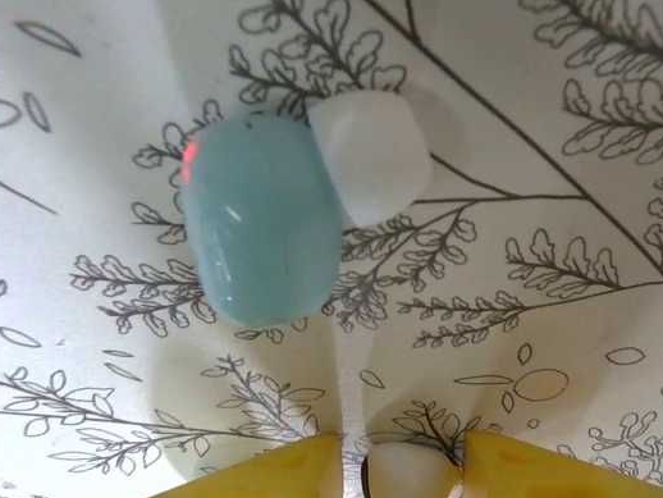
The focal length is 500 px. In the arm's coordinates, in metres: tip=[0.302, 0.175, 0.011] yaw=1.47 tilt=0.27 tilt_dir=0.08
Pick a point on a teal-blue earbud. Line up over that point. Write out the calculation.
Teal-blue earbud: at (259, 220)
Spot straight below the gripper: (403, 455)
Gap right in the picture: about -0.013 m
Gap up in the picture: about 0.064 m
Picture right, in the arm's axes = (cos(yaw), sin(yaw)) = (cos(1.47), sin(1.47)) = (0.101, 0.995)
Picture up, in the arm's axes = (-sin(yaw), cos(yaw)) = (-0.995, 0.101)
Move = gap right * picture right + gap up * picture up = -0.013 * (0.101, 0.995) + 0.064 * (-0.995, 0.101) = (-0.065, -0.006) m
Goal = tip + move = (0.302, 0.175) + (-0.065, -0.006) = (0.237, 0.169) m
Distance to move = sqrt((-0.065)^2 + (-0.006)^2) = 0.065 m
Lined up already (within 0.02 m)? 0.065 >= 0.02, so no
